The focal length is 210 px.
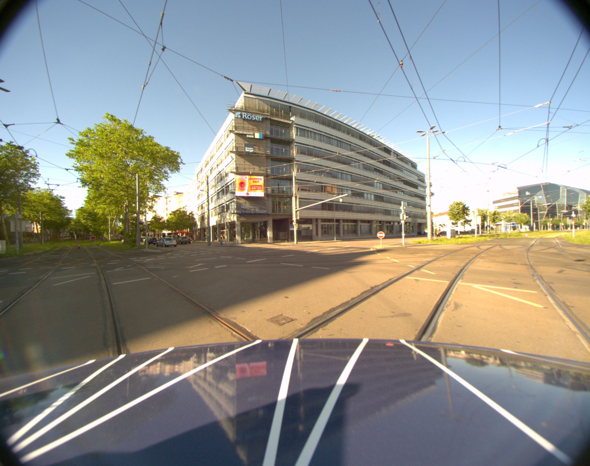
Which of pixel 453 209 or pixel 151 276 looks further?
pixel 453 209

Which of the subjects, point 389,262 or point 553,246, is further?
point 553,246

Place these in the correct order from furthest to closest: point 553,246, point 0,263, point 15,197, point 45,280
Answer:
point 15,197 → point 553,246 → point 0,263 → point 45,280

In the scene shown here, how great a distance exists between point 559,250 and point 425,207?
63.2 m

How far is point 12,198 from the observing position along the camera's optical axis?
2839cm

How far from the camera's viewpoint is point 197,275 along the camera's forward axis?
29.1 feet

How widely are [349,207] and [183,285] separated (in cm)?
3995

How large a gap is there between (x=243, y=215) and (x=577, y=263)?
32.9 metres

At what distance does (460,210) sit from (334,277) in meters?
33.8

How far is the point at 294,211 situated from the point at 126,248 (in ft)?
77.5

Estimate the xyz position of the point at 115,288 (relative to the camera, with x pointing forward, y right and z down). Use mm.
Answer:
(7039, -6153, 1794)

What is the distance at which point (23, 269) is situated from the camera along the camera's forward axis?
1174cm

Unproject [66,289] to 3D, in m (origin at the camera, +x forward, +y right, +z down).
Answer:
(6.87, -7.61, 1.81)

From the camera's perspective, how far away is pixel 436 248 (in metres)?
19.6

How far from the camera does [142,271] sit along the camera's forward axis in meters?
10.3

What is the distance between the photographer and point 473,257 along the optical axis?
516 inches

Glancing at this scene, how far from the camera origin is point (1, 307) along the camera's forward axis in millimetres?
5332

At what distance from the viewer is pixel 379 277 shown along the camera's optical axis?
7807 millimetres

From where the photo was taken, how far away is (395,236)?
57.7 metres

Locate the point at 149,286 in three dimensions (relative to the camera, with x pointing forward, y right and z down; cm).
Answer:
(712, -503, 176)

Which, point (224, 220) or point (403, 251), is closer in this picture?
point (403, 251)

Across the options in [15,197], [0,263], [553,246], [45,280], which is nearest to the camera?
[45,280]

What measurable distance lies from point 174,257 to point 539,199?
44.7m
